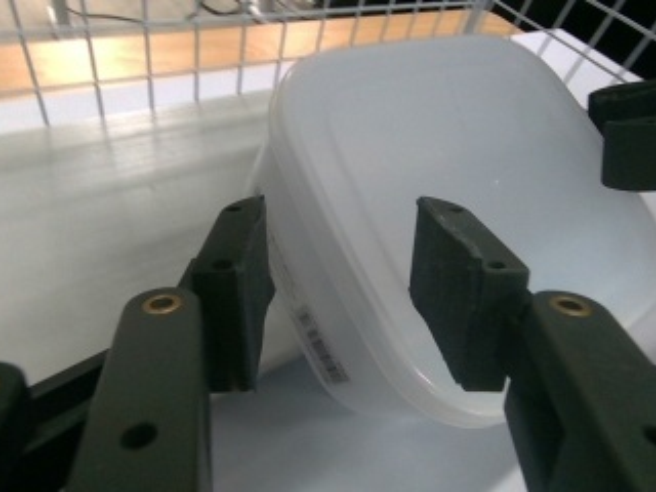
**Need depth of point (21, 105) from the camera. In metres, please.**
roughly 0.234 m

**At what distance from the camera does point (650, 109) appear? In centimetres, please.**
roughly 21.6 cm

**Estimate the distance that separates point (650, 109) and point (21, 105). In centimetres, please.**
roughly 32.3 cm

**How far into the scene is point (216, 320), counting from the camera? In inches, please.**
roughly 3.1 in

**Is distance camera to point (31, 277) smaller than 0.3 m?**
yep

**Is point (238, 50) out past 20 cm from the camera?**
yep

